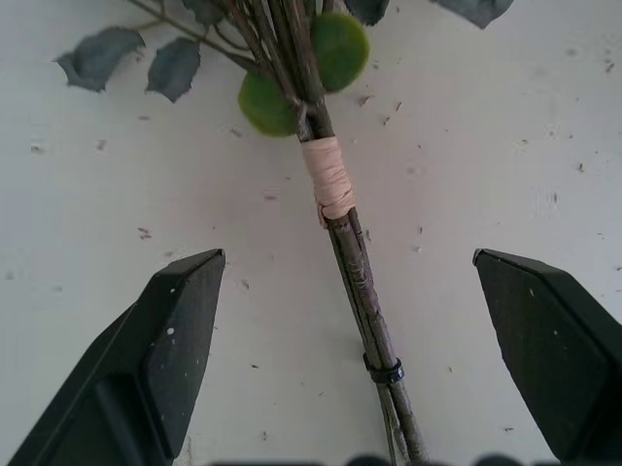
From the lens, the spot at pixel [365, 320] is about 13 cm away.
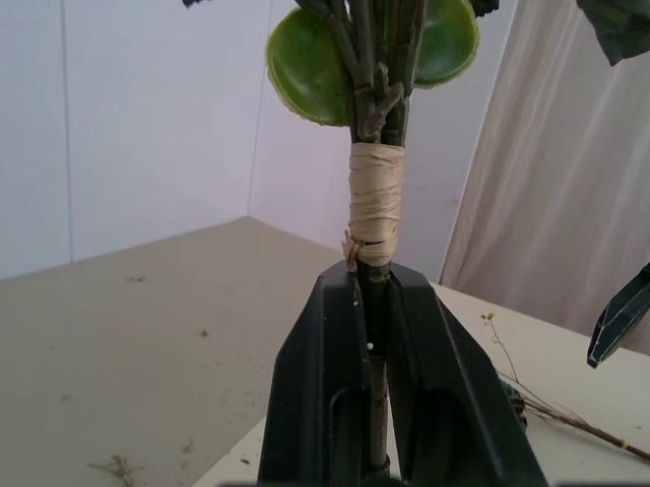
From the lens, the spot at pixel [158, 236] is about 67 cm away.
